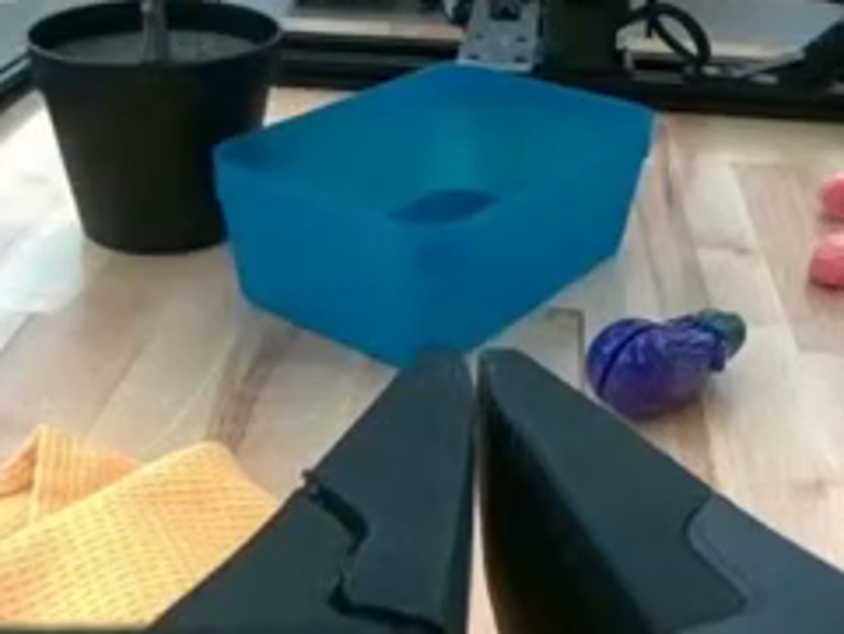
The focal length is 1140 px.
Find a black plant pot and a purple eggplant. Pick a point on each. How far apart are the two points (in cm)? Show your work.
Black plant pot: pixel (145, 117), depth ≈ 53.5 cm
Purple eggplant: pixel (653, 359), depth ≈ 44.2 cm
Offset across the image ≈ 23.8 cm
Depth offset = 53.5 − 44.2 = 9.3 cm
Distance = √(offset across the image² + depth offset²) = √(23.8² + 9.3²) = 25.6 cm
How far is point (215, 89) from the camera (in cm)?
53.7
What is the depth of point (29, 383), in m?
0.45
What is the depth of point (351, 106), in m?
0.58
